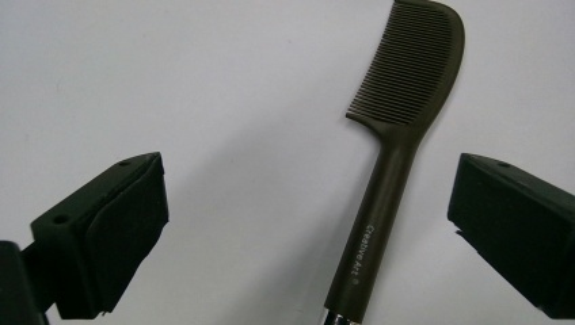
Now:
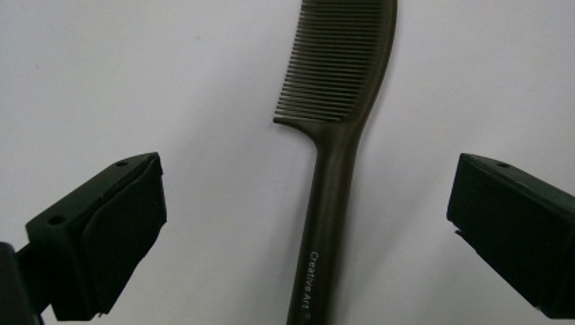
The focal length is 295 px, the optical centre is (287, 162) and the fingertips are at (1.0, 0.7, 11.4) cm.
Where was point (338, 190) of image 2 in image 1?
[395, 184]
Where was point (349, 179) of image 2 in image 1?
[406, 175]
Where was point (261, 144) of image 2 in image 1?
[329, 135]
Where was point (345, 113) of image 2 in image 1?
[411, 116]
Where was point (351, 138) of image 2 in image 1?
[414, 141]
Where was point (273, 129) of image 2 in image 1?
[343, 123]
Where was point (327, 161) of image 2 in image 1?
[388, 159]
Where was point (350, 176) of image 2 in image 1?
[407, 173]
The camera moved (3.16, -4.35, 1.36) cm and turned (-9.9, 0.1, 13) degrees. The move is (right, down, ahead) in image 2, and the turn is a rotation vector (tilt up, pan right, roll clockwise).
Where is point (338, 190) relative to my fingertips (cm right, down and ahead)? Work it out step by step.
Same point in image 1: (395, 184)
Lens distortion: small
Corrected for the turn = (395, 184) rotated by (9.9, -0.1, -13) degrees = (392, 108)
Shift in y = 108 - 190 = -82 px
Pixels from centre = 108 - 162 = -54 px
Depth = (focal length · move down - pixels from centre · move ahead) / shift = (295 · (-4.35) - (-54) · 1.36) / (-82) = (-1283.25 - (-73.44)) / (-82) = -1209.81 / (-82) = 14.8 cm
Right of the camera = (x - centre x) · depth / focal length = (338 - 287) · 14.8 / 295 = 2.6 cm
Down from the camera = (y - centre y) · depth / focal length = (190 - 162) · 14.8 / 295 = 1.4 cm
From the fingertips = (right, down, depth) - fingertips = (2.6, 1.4, 14.8) - (1.0, 0.7, 11.4) = (1.6, 0.7, 3.4) cm
If I closed now, would that point be between the fingertips? no
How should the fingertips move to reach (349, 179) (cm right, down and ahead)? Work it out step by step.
Same point in image 1: (406, 175)
Lens distortion: small
Corrected for the turn = (406, 175) rotated by (9.9, -0.1, -13) degrees = (401, 97)
Shift in y = 97 - 179 = -82 px
Pixels from centre = 97 - 162 = -65 px
Depth = (focal length · move down - pixels from centre · move ahead) / shift = (295 · (-4.35) - (-65) · 1.36) / (-82) = (-1283.25 - (-88.4)) / (-82) = -1194.85 / (-82) = 14.6 cm
Right of the camera = (x - centre x) · depth / focal length = (349 - 287) · 14.6 / 295 = 3.1 cm
Down from the camera = (y - centre y) · depth / focal length = (179 - 162) · 14.6 / 295 = 0.8 cm
From the fingertips = (right, down, depth) - fingertips = (3.1, 0.8, 14.6) - (1.0, 0.7, 11.4) = (2.1, 0.1, 3.2) cm
If I closed now, would that point be between the fingertips? no
